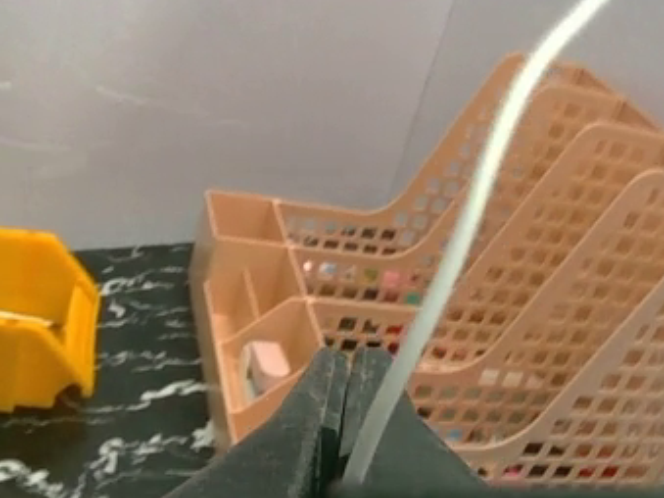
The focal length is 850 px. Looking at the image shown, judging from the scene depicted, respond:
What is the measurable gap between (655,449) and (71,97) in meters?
0.563

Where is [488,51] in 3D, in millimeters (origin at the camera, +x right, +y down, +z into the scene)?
(167, -208, 894)

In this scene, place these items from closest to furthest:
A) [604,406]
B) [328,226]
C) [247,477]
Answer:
[247,477] < [604,406] < [328,226]

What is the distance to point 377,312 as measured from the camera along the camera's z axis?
75.4 centimetres

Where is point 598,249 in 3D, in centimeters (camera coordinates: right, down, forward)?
(19.0, 0.1, 59.3)

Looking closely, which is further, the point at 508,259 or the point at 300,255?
the point at 300,255

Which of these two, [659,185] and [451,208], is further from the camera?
[451,208]

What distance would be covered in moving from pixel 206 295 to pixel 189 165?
0.615ft

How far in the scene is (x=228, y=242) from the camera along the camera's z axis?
2.343 ft

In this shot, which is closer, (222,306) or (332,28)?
(222,306)

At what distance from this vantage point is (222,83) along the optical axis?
0.832m

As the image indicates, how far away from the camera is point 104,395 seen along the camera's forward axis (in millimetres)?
637

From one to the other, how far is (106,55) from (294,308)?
0.954 feet

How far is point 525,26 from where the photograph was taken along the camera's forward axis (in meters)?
0.852

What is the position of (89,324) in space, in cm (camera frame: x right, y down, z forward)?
(-18.0, 5.7, 64.8)

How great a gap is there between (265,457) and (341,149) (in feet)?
2.871

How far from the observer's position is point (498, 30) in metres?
0.880

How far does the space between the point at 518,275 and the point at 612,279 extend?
3.88 inches

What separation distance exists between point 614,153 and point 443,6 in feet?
1.136

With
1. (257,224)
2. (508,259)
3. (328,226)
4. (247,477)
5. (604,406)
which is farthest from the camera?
(328,226)

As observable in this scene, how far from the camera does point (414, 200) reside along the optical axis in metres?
0.818

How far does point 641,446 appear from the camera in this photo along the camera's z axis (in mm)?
596

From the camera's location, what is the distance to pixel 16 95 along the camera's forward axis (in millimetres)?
735
